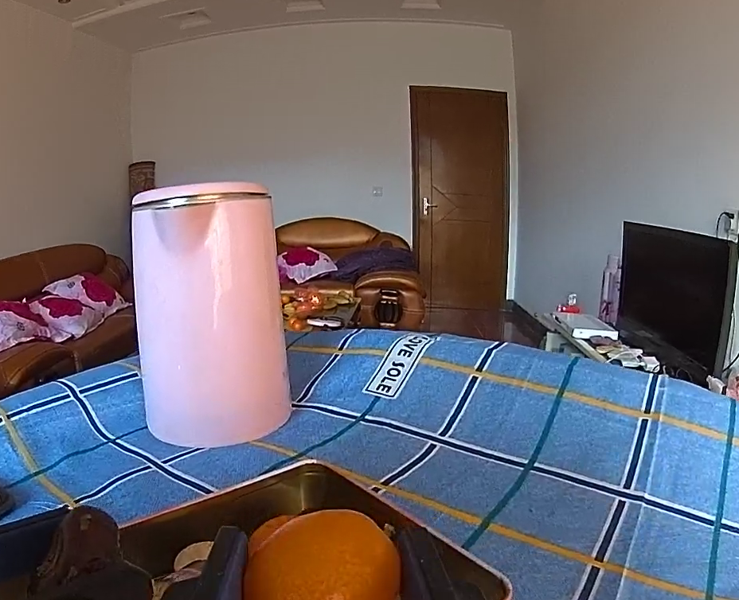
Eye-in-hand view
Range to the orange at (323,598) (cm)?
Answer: Approximately 9 cm.
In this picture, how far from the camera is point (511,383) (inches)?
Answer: Point (511,383) sits about 16 in away.
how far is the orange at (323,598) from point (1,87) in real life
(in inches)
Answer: My estimate is 151 in.
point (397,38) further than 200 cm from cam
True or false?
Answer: true
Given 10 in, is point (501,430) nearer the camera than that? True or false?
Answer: false
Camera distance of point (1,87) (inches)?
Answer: Somewhere near 98 in.
